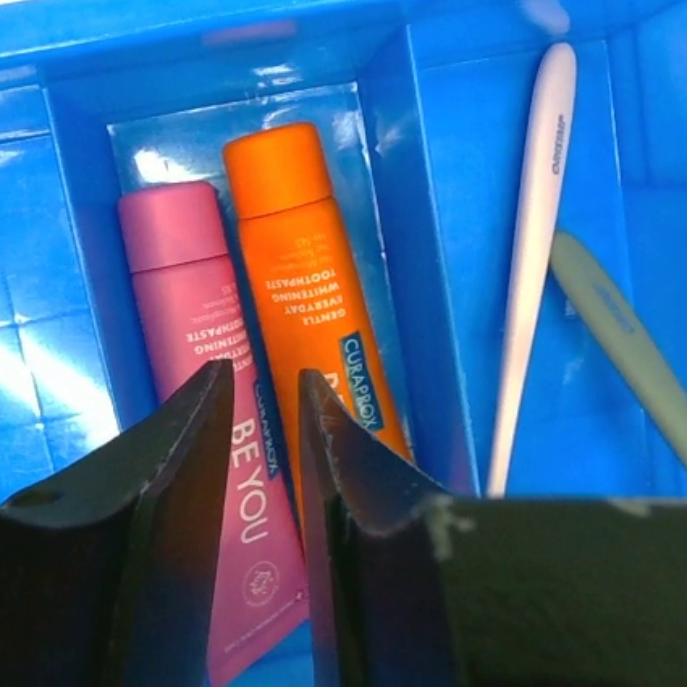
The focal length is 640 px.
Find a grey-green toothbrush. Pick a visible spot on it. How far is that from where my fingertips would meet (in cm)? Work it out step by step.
Where the fingertips would meet: at (263, 379), depth ≈ 14.9 cm
Grey-green toothbrush: at (636, 372), depth ≈ 18.9 cm
Forward = object depth − fingertip depth = 18.9 − 14.9 = 4.0 cm
Right of the fingertips ≈ 11.1 cm
Down from the fingertips ≈ 0.3 cm
Total distance = √(forward² + right² + down²) = √(4.0² + 11.1² + 0.3²) = 11.8 cm
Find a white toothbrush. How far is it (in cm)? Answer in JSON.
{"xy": [534, 235], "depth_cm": 20.7}
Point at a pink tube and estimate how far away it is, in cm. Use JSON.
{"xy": [194, 299], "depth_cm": 18.2}
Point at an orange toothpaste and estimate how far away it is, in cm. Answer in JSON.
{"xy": [296, 267], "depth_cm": 18.5}
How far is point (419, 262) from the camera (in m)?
0.19
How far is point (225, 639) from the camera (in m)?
0.20
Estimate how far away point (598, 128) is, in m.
0.21
